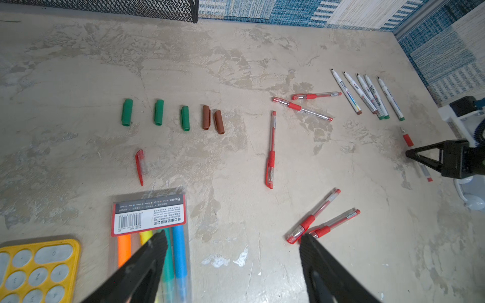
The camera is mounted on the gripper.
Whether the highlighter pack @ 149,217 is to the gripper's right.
nope
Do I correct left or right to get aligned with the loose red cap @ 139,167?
left
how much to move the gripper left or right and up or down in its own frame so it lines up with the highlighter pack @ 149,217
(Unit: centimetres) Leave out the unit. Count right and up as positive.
[-11.3, -9.3]
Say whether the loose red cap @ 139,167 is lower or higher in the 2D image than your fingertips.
higher
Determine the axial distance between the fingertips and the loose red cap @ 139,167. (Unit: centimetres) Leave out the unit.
15.2
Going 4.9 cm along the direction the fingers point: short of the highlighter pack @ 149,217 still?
yep
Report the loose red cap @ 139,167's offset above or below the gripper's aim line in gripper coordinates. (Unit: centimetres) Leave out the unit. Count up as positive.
-5.2
